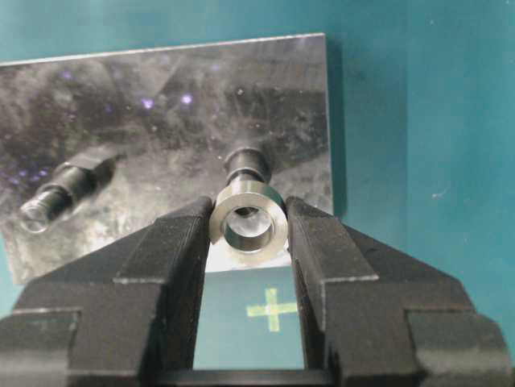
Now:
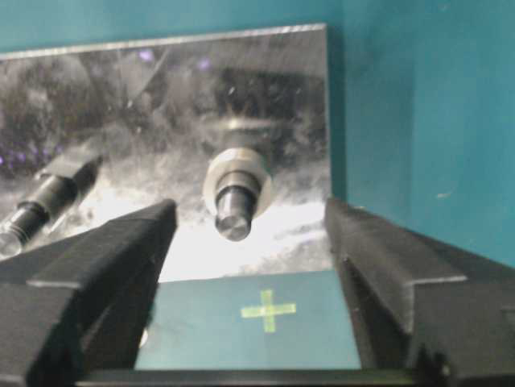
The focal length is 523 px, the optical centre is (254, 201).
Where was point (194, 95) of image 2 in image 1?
[206, 96]
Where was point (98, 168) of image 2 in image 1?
[116, 164]
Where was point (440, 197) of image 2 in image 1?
[435, 196]
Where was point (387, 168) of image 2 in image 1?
[384, 168]
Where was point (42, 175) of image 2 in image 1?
[64, 167]
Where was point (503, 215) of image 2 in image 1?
[495, 215]
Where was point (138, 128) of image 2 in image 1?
[154, 127]
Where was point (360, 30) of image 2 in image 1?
[357, 40]
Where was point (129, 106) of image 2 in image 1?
[146, 106]
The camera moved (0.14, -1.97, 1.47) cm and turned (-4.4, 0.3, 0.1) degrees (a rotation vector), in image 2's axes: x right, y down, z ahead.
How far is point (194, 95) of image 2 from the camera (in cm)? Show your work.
Same point in image 1: (206, 96)
Lens distortion: small
Without the rotation = (206, 96) rotated by (4.4, -0.3, -0.1) degrees = (202, 54)
Parallax in y = 54 - 95 = -41 px
Pixels from centre = 54 - 201 = -147 px
Depth = (focal length * move down - pixels from centre * move ahead) / parallax = (523 * (-1.97) - (-147) * 1.47) / (-41) = (-1030.31 - (-216.09)) / (-41) = -814.22 / (-41) = 19.9 cm
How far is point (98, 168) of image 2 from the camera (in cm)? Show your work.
Same point in image 1: (116, 164)
Lens distortion: small
Without the rotation = (116, 164) rotated by (4.4, -0.3, -0.1) degrees = (112, 124)
Parallax in y = 124 - 168 = -44 px
Pixels from centre = 124 - 201 = -77 px
Depth = (focal length * move down - pixels from centre * move ahead) / parallax = (523 * (-1.97) - (-77) * 1.47) / (-44) = (-1030.31 - (-113.19)) / (-44) = -917.12 / (-44) = 20.8 cm
